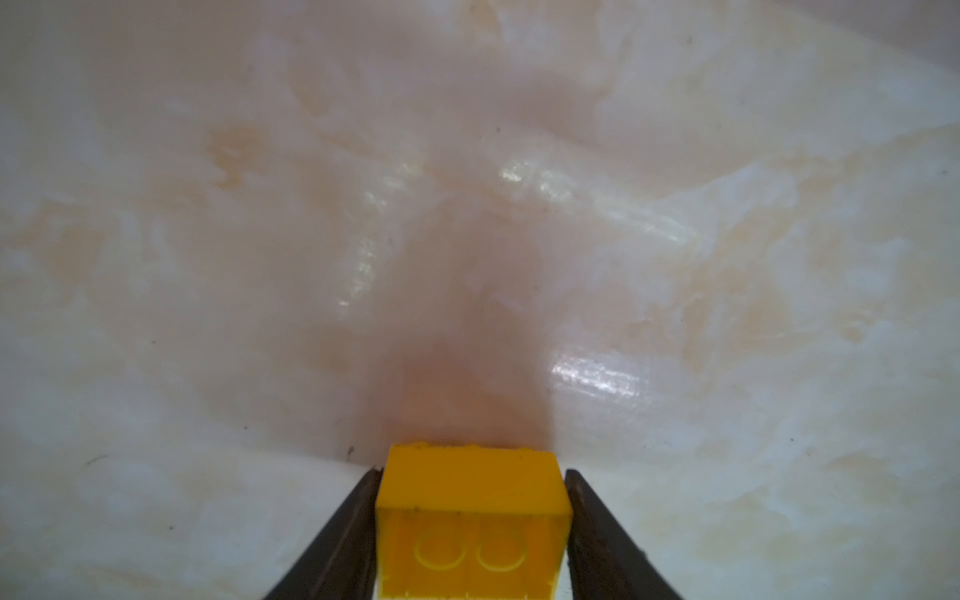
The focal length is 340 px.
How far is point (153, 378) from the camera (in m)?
0.09
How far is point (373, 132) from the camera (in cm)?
7.5
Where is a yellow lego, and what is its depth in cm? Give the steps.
Pixel: (475, 513)
Endpoints: (376, 520), (570, 524)
Span in pixels = √((570 − 376)² + (524 − 520)²) = 194 px
Real span ≈ 4.6 cm
Distance from the camera = focal length × real span / span in pixels = 340 × 4.6 / 194 = 8.1 cm
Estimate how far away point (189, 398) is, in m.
0.10
